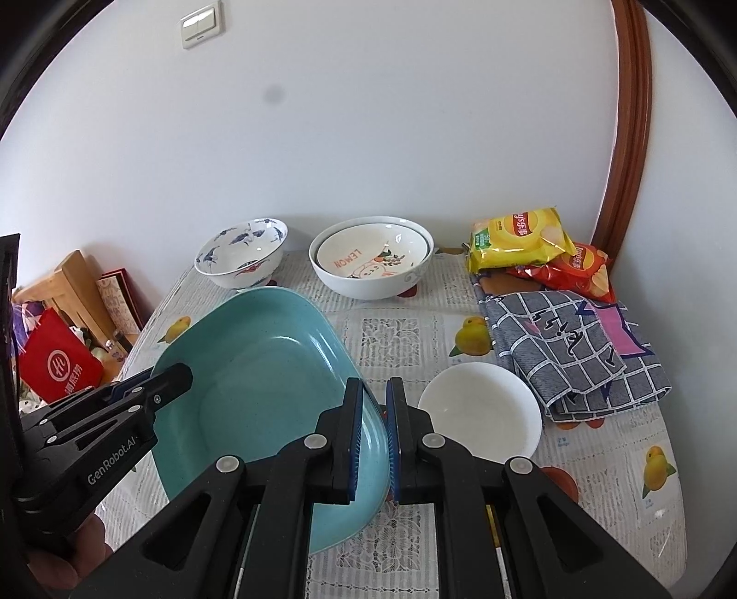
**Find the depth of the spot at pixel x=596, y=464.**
Around 8.7 inches

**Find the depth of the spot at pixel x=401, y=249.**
Around 19.5 inches

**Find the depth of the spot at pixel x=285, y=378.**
Around 6.1 inches

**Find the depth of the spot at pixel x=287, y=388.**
Around 6.0 inches

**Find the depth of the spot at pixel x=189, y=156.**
Around 16.8 inches

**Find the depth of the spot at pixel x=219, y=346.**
Around 6.2 inches

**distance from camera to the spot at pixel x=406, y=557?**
Around 7.5 inches

